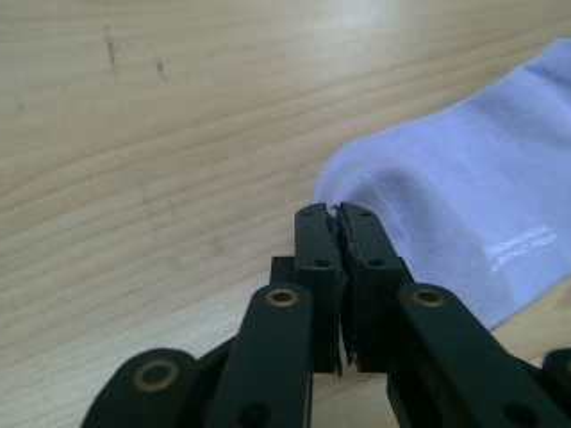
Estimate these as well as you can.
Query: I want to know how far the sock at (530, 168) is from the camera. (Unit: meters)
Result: Looking through the camera, the sock at (530, 168) is about 0.165 m away.
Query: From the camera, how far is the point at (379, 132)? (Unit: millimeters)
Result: Seen from the camera, the point at (379, 132) lies at a depth of 175 mm.
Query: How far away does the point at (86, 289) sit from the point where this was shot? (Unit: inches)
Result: The estimated depth of the point at (86, 289) from the camera is 5.4 in.
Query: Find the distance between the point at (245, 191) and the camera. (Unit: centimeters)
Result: In camera coordinates, the point at (245, 191) has a depth of 16.0 cm.
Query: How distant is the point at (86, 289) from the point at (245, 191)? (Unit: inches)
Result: Going straight from the point at (245, 191) to the point at (86, 289) covers 2.7 in.
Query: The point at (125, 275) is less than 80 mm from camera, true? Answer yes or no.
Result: no
